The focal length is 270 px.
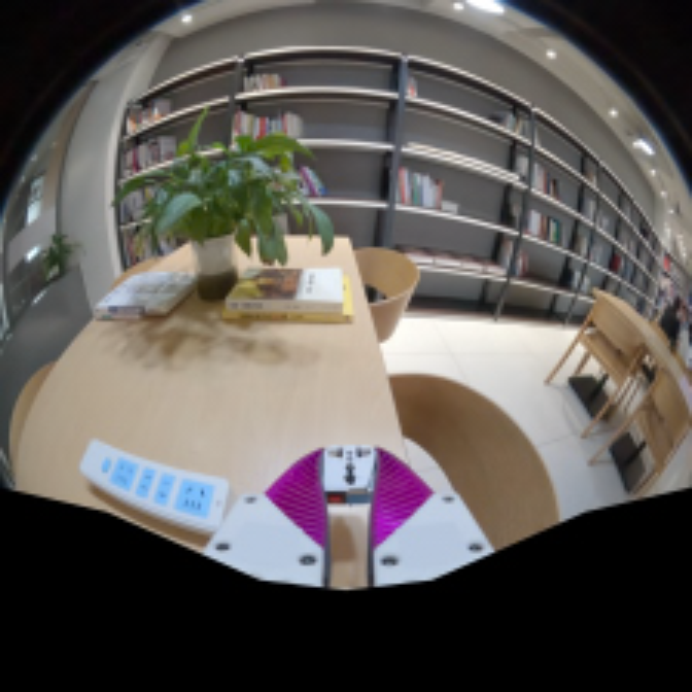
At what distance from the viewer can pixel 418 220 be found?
1.921m

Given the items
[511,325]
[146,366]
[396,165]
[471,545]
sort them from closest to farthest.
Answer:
[471,545]
[146,366]
[396,165]
[511,325]

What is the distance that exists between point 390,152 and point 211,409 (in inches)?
75.00

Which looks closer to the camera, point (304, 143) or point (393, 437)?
point (393, 437)

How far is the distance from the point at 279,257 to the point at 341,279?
0.459 ft

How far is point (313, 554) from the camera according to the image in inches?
2.59

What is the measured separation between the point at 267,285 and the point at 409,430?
367 millimetres

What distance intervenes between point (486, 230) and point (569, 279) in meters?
1.224

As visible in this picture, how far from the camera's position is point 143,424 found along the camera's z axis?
249 millimetres

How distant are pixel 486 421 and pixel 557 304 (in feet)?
10.062

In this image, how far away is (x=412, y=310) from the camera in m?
2.047

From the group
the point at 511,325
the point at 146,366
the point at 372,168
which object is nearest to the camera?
the point at 146,366

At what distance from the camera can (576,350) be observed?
1.820 metres

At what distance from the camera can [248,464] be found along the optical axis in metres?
0.238

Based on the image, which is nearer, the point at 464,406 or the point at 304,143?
the point at 464,406

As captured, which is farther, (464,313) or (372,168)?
(464,313)

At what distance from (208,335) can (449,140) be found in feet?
7.009

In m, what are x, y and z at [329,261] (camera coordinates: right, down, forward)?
(-0.050, -0.238, 0.741)

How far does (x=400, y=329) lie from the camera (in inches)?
73.68

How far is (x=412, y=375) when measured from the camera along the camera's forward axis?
0.415 metres

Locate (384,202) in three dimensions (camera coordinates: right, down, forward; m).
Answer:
(0.251, -0.945, 1.604)

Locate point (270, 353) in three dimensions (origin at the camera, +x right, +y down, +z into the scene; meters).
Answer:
(-0.111, 0.012, 0.382)

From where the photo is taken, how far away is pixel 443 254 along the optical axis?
1947 mm
